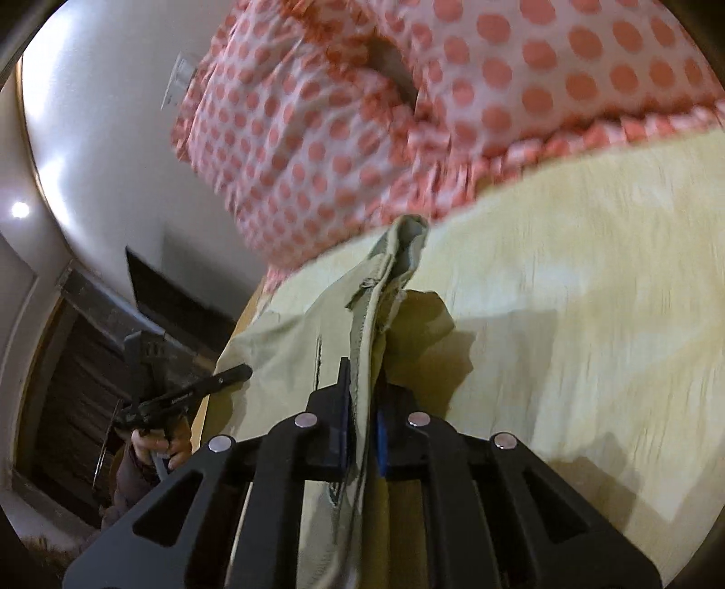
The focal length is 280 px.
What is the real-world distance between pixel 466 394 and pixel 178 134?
732mm

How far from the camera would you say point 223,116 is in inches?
13.42

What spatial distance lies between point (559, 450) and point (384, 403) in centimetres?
8.3

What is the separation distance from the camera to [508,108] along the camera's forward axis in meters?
0.17

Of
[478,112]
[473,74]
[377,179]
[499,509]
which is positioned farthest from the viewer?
[377,179]

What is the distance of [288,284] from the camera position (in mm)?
519

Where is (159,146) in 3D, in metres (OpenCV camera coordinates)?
(-0.535, -0.396, 0.518)

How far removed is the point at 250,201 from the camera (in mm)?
439

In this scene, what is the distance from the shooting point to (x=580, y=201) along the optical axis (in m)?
0.14

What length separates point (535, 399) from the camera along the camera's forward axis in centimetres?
10.6

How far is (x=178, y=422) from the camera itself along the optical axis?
0.848 ft

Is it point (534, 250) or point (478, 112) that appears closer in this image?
point (534, 250)

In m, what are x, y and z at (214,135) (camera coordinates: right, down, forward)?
(-0.253, -0.277, 0.376)

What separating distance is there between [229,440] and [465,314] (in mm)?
152

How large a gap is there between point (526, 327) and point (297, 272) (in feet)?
1.47

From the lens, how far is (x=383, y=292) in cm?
11.1

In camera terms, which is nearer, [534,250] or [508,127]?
[534,250]

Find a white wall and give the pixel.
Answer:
(104, 136)
